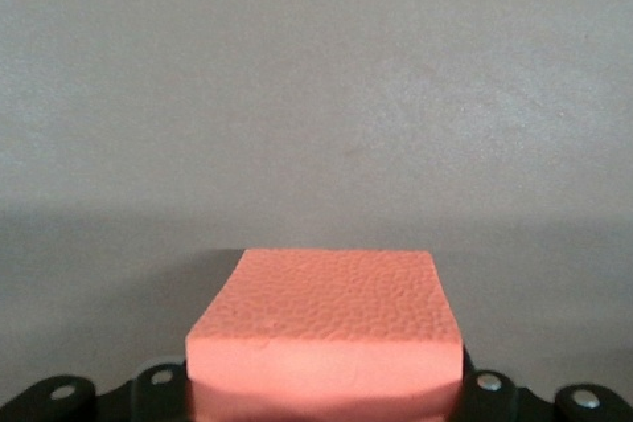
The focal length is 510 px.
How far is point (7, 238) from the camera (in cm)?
17.3
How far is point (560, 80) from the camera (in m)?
0.21
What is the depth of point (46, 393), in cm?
10.0
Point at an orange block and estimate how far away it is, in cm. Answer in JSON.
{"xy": [325, 352], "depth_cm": 10.7}
